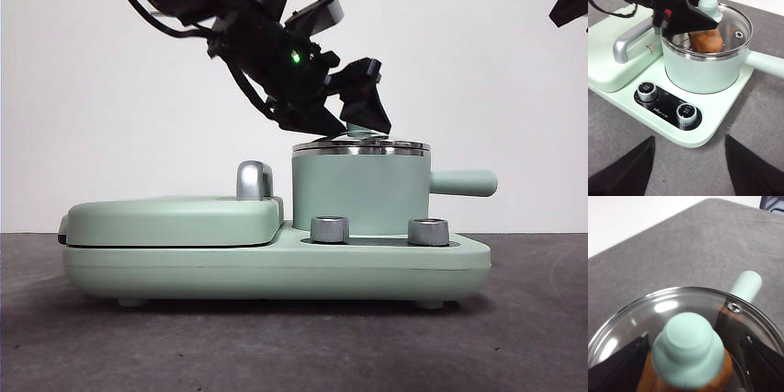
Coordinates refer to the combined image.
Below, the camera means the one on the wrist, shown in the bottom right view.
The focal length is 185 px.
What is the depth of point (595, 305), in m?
0.362
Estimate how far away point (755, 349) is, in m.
0.096
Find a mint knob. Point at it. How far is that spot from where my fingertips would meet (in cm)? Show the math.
Where the fingertips would meet: at (696, 338), depth ≈ 12.3 cm
Mint knob: at (686, 349), depth ≈ 10.4 cm
Ahead = object depth − fingertip depth = 10.4 − 12.3 = -1.9 cm
Right of the fingertips ≈ -0.6 cm
Down from the fingertips ≈ 0.1 cm
Straight-line distance = √(ahead² + right² + down²) = √((-1.9)² + (-0.6)² + 0.1²) = 2.0 cm
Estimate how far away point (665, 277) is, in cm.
41.9
